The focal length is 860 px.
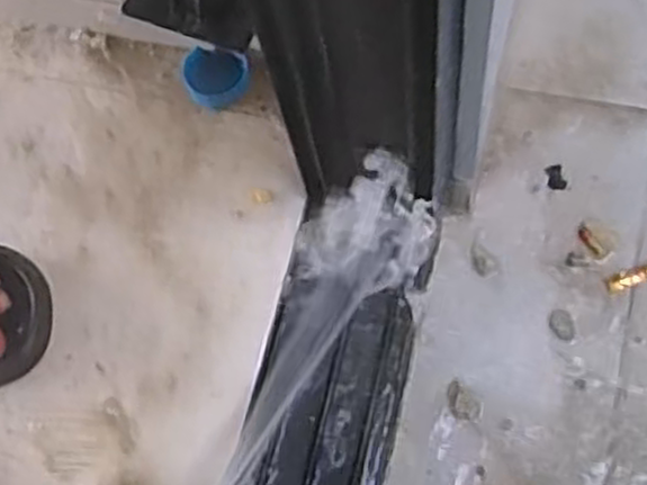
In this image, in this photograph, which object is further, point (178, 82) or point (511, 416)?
point (178, 82)

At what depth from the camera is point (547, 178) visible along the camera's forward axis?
2.477ft

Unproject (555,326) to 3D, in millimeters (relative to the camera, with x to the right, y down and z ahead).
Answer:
(190, 69, 710)

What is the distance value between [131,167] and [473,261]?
304 mm

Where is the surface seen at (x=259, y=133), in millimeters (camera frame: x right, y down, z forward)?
(-55, -94, 737)

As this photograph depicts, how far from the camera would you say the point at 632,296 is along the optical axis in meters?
0.713

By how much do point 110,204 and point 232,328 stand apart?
0.161m

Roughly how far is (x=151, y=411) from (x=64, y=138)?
0.863ft

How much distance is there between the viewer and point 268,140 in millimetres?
733

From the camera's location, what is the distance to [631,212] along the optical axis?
2.424 ft

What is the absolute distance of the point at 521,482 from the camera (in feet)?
2.202

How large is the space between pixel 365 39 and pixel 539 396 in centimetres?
35.6

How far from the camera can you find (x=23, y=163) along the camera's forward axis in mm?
757

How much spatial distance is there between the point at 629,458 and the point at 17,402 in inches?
18.93

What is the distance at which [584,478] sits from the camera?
668mm

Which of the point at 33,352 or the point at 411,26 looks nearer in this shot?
the point at 411,26

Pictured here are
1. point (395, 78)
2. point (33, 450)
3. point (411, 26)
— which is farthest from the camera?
point (33, 450)

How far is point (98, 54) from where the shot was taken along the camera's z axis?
2.555 feet

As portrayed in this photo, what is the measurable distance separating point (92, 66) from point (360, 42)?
15.08 inches

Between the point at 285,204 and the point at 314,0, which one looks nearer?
the point at 314,0

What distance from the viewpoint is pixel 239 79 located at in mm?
737

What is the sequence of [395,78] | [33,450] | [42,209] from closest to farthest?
[395,78] → [33,450] → [42,209]

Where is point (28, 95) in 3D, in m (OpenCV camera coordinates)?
(-0.269, -0.134, 0.778)
